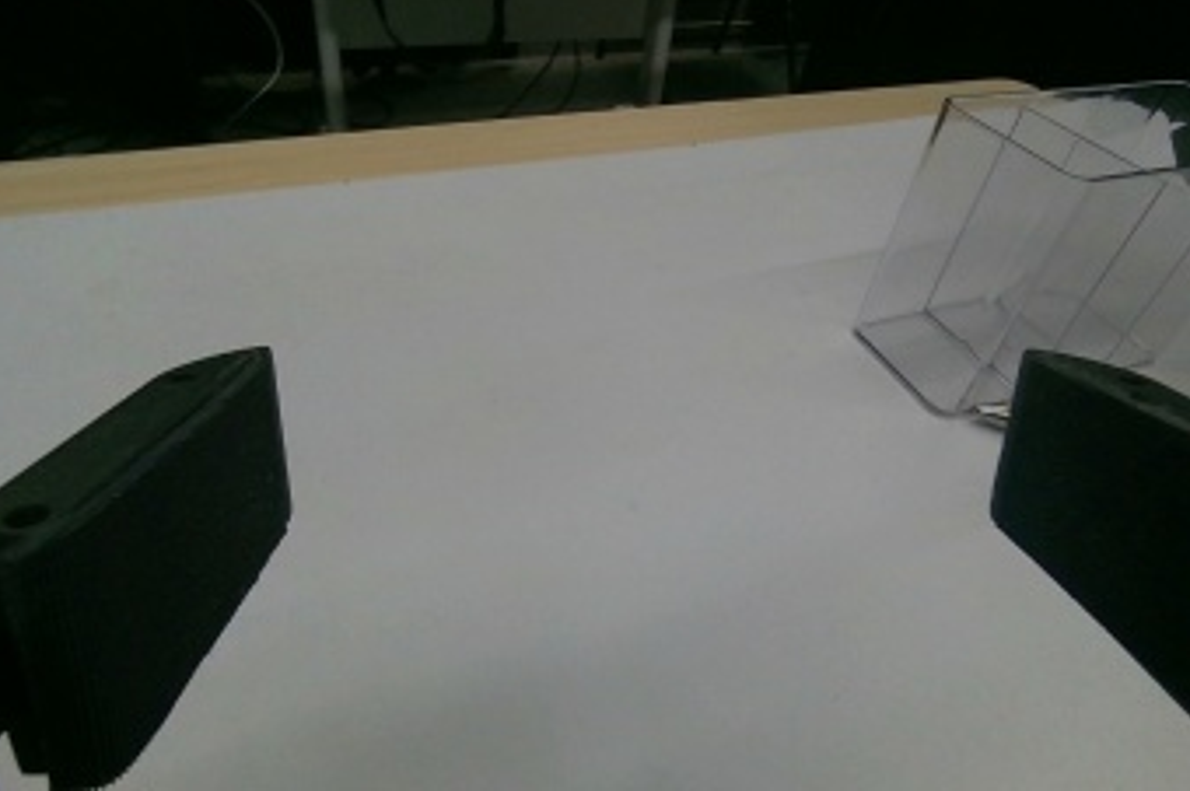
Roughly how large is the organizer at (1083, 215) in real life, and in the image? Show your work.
Actual size ~ 16.2 cm
Edge pixels: (915, 391), (1173, 82)
Size in the image = sqrt((1173 - 915)**2 + (391 - 82)**2) = 403 px
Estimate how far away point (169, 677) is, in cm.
6.9
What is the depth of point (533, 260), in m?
0.345
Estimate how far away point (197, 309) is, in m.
0.297
